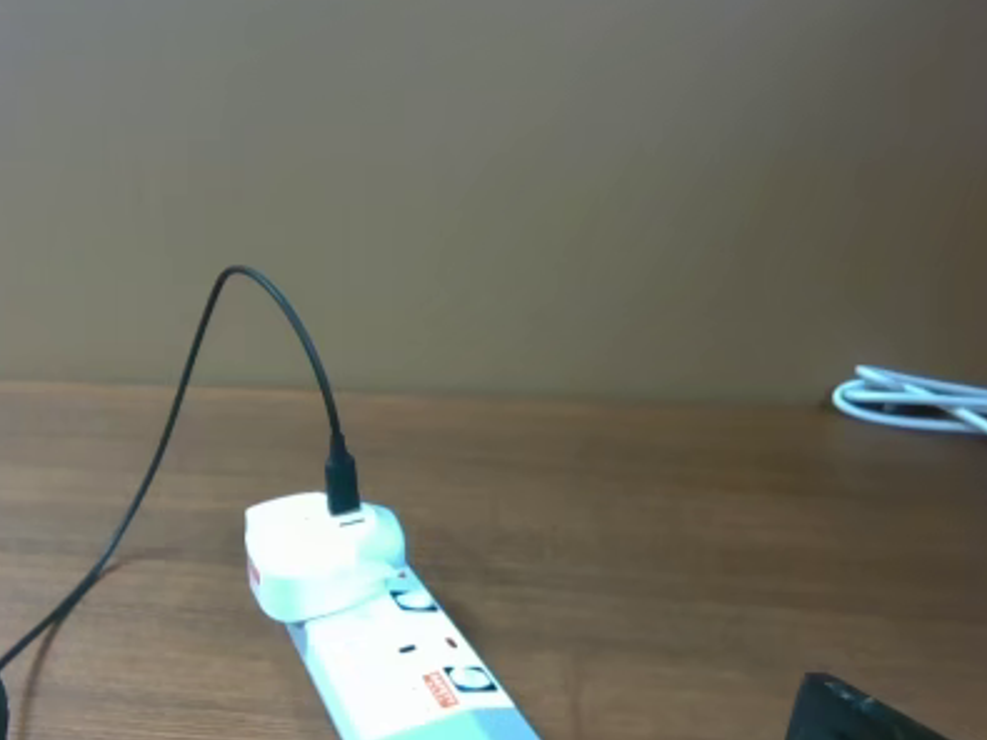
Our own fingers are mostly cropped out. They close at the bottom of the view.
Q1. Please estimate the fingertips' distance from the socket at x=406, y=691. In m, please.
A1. around 0.235 metres

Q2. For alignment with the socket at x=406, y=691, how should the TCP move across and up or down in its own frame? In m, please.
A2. right by 0.003 metres; down by 0.160 metres

